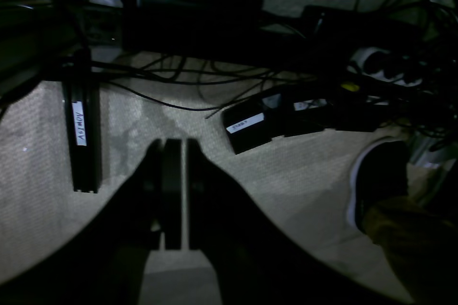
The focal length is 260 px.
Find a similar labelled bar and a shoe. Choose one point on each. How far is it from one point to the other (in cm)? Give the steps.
Similar labelled bar: at (81, 133), depth ≈ 54.0 cm
Shoe: at (377, 176), depth ≈ 60.3 cm
Offset in the image plane ≈ 66.4 cm
Depth offset = 60.3 − 54.0 = 6.3 cm
Total distance = √(offset in the image plane² + depth offset²) = √(66.4² + 6.3²) = 66.7 cm
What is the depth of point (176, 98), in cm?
54.8
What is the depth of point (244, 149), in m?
0.57
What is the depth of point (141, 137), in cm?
58.0
